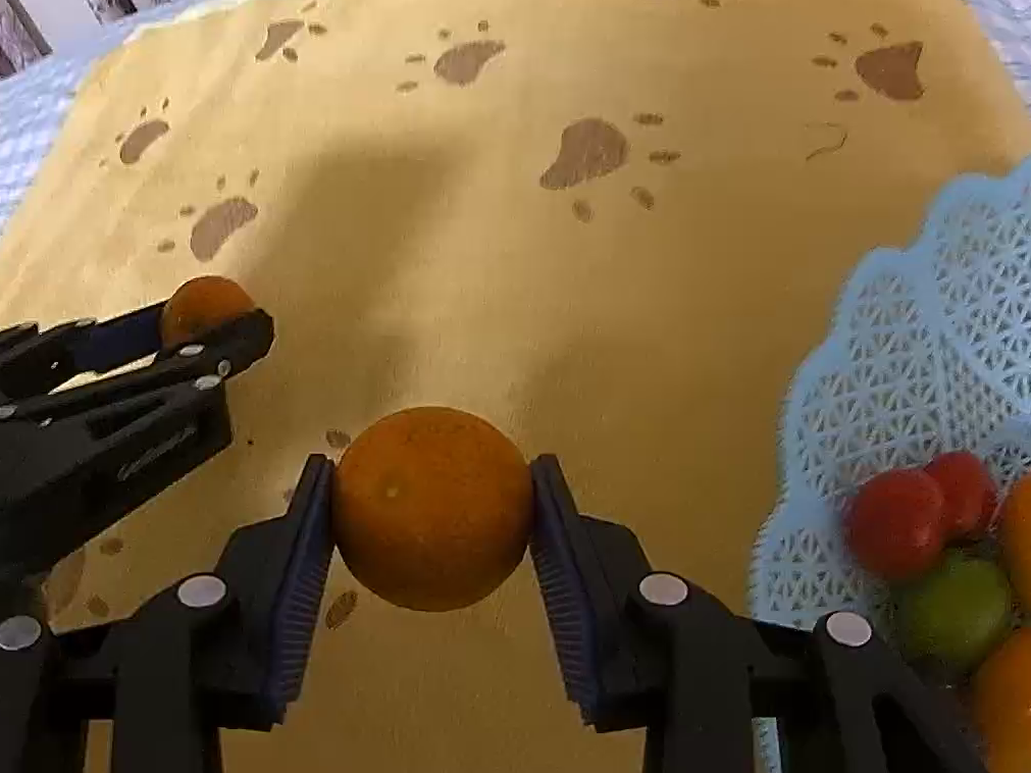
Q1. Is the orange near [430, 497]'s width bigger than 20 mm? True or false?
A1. True.

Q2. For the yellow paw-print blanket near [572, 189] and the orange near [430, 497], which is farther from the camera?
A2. yellow paw-print blanket

